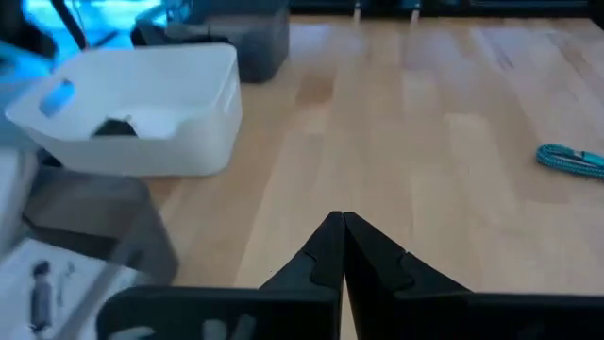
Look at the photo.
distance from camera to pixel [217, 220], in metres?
About 0.275 metres.
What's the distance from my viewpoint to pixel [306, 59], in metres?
About 0.476 metres.
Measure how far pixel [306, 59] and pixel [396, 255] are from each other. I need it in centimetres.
About 45.0 centimetres.
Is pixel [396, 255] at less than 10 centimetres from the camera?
Yes.
